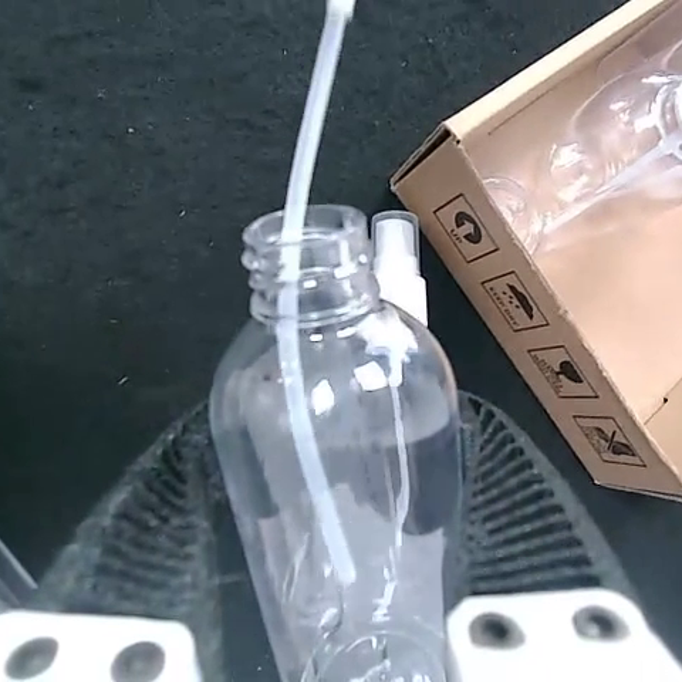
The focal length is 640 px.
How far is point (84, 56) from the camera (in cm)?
22.8
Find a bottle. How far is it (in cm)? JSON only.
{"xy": [367, 621], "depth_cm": 11.2}
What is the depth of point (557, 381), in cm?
24.1
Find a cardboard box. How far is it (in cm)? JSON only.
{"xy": [664, 337], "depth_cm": 29.4}
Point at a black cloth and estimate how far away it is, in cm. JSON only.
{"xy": [105, 142], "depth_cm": 22.6}
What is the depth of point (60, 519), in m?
0.206
